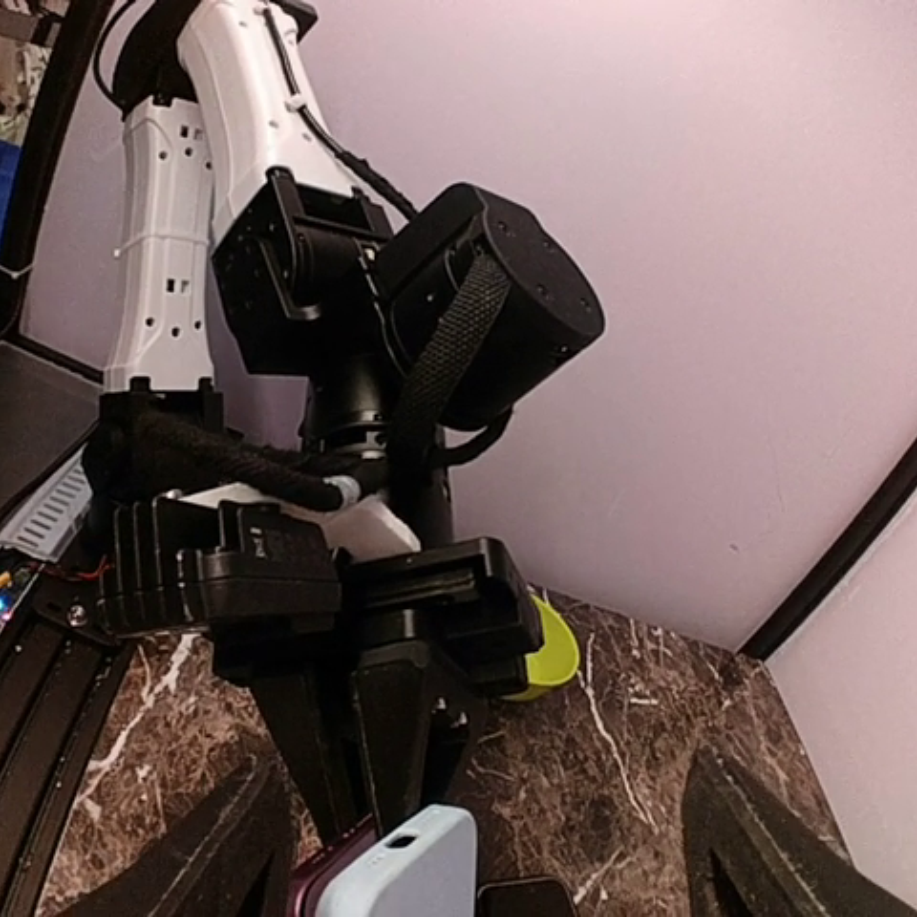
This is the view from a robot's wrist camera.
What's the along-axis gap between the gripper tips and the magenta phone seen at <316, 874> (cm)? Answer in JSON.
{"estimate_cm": 0.9}

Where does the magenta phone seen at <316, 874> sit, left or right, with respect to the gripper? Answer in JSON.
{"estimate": "left"}

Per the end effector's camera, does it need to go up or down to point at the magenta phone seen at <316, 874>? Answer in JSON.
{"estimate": "down"}

